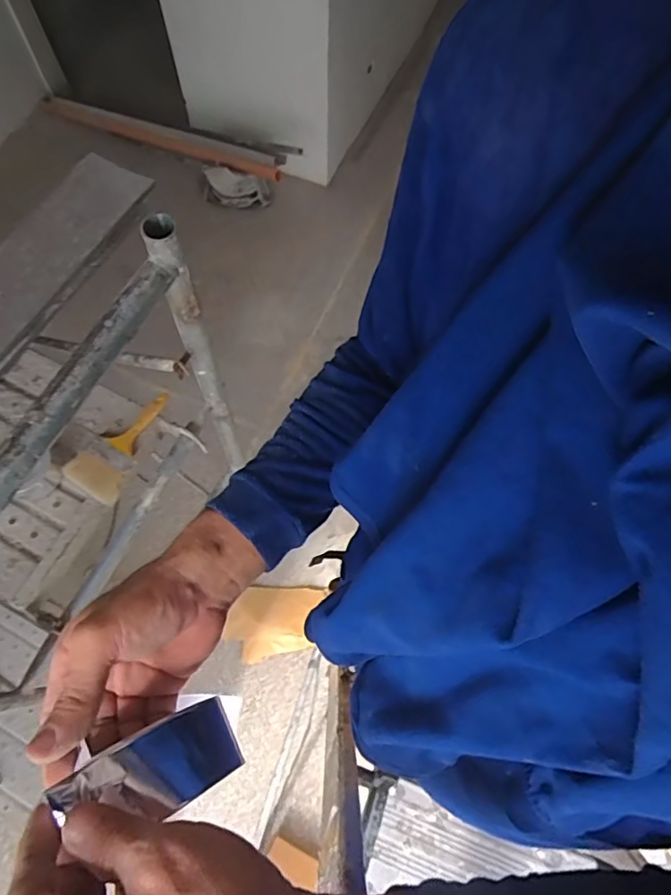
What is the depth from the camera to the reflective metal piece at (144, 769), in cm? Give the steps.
Edges: (49, 810), (235, 697)
Actual size across the view ≈ 13.0 cm
Size in the image = √((235 - 49)² + (810 - 697)²) = 218 px
Focal length ≈ 520 px
Depth = focal length × actual size / size in the image = 520 × 13.0 / 218 = 31.0 cm
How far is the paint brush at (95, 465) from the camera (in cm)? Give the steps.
Edges: (161, 395), (103, 505)
Actual size across the view ≈ 22.7 cm
Size in the image = √((161 - 103)² + (505 - 395)²) = 124 px
Depth = focal length × actual size / size in the image = 520 × 22.7 / 124 = 95.2 cm
